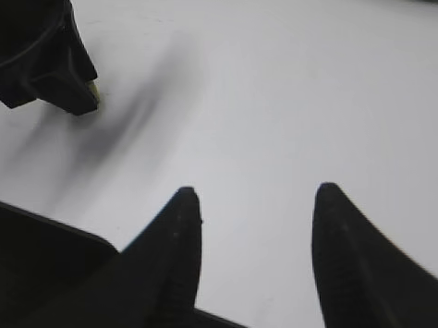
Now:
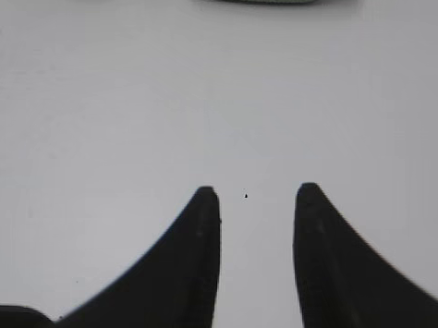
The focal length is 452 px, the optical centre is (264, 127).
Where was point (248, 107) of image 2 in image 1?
[348, 98]
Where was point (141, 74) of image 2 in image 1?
[250, 42]
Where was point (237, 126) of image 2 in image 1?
[333, 115]
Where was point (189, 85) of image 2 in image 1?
[294, 63]
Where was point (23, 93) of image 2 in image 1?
[140, 37]
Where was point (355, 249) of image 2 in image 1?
on the gripper
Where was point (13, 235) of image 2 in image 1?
[105, 167]
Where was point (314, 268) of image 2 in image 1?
on the gripper
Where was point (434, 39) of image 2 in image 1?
out of view
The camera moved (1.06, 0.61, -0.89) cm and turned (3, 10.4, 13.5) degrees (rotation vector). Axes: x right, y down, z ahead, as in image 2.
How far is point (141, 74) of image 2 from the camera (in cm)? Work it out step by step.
Same point in image 1: (250, 42)
Lens distortion: small
Without the rotation = (250, 42) rotated by (-3, -10.4, -13.5) degrees = (150, 80)
Disparity in x = 150 − 141 = 9 px, too small to triangulate
Depth ≈ 44.0 cm
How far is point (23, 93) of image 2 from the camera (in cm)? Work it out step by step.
Same point in image 1: (140, 37)
Lens distortion: small
Without the rotation = (140, 37) rotated by (-3, -10.4, -13.5) degrees = (32, 99)
Disparity in x = 32 − 23 = 9 px, too small to triangulate
Depth ≈ 42.0 cm
